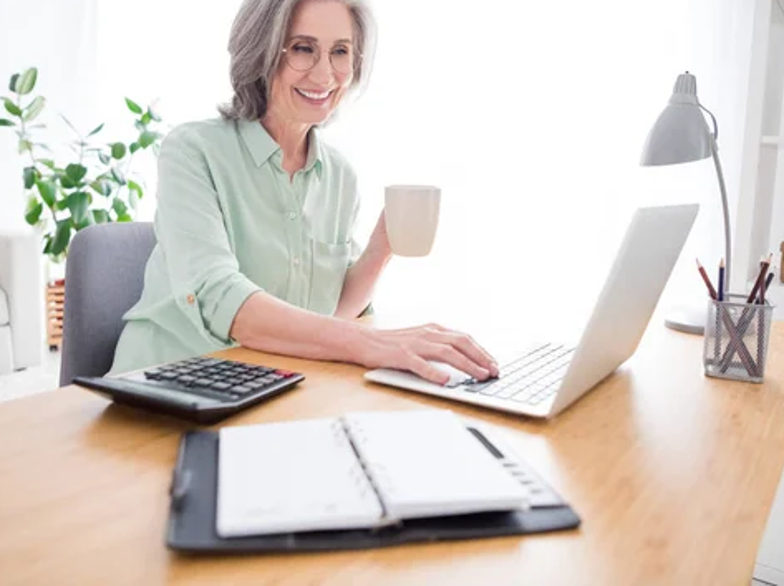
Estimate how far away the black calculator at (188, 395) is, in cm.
73.4
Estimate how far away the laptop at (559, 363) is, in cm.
80.6
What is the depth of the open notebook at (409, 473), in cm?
52.5
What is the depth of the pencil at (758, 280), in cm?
95.8
